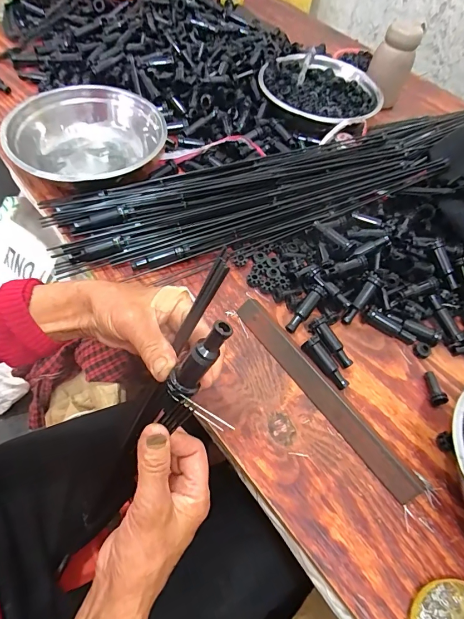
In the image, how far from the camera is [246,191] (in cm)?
53.2

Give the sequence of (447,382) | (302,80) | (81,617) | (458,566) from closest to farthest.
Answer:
(81,617)
(458,566)
(447,382)
(302,80)

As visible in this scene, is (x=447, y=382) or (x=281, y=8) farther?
(x=281, y=8)

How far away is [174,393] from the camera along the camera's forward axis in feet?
0.87

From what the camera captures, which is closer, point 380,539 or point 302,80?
point 380,539

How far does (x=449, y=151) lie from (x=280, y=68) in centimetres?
35.1

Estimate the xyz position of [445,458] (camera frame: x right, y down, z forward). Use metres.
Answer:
(0.224, 0.156, 0.392)

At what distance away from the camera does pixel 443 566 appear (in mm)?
339

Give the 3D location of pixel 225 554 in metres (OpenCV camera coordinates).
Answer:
(-0.008, 0.280, 0.428)

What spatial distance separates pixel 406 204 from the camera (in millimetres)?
590

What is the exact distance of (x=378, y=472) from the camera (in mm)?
374

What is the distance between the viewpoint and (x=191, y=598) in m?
0.40

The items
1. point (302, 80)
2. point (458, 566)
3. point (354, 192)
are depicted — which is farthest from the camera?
point (302, 80)

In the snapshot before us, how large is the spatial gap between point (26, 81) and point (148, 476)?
77.4cm

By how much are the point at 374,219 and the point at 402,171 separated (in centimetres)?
10.8

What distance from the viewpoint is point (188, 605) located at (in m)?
0.39

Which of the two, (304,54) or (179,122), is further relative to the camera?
(304,54)

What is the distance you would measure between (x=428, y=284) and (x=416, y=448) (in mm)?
207

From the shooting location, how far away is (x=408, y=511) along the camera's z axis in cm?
36.2

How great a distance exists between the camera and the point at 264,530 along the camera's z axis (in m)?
0.44

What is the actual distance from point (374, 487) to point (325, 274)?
240 millimetres

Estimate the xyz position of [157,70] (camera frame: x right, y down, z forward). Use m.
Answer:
(-0.137, -0.439, 0.686)

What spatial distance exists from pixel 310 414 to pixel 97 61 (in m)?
0.75
